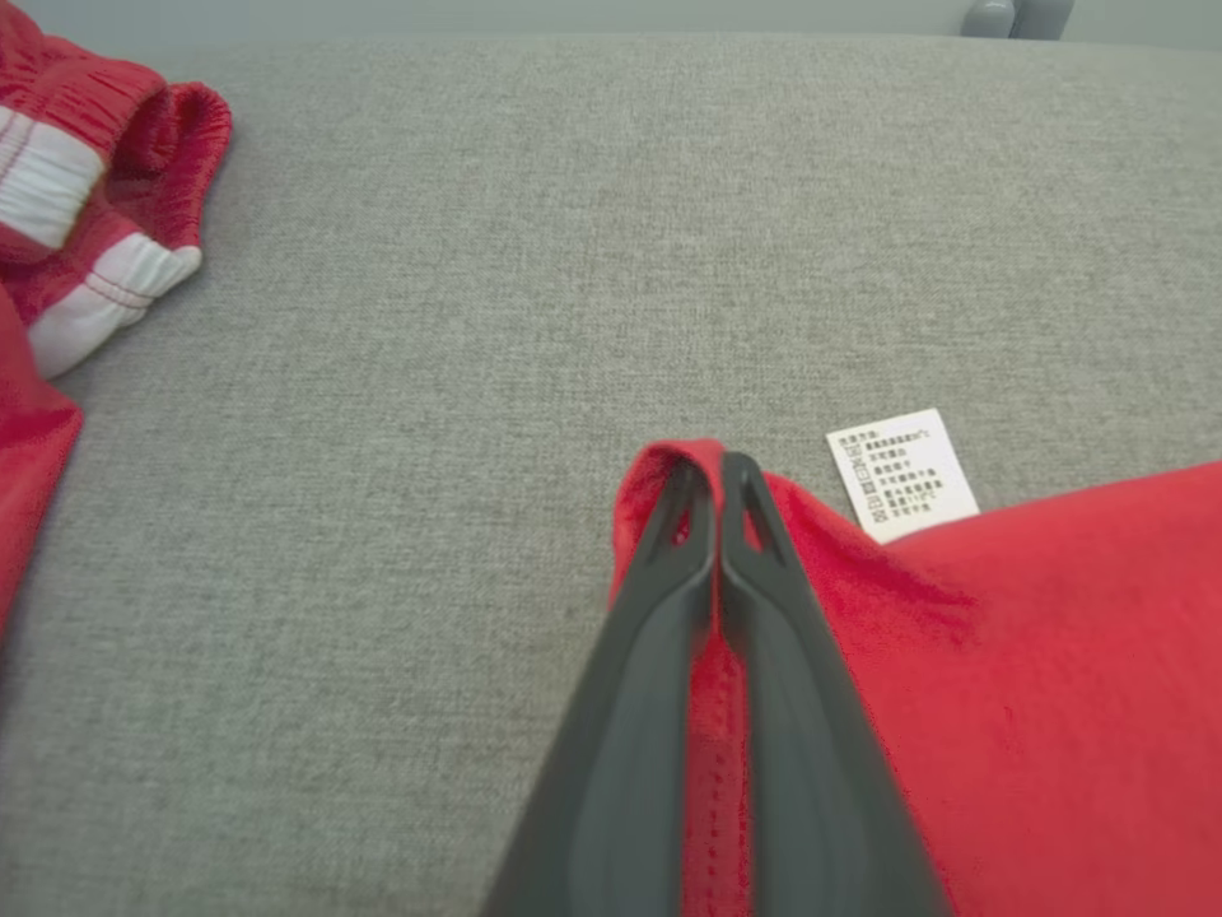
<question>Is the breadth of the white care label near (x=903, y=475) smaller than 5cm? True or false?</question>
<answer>True</answer>
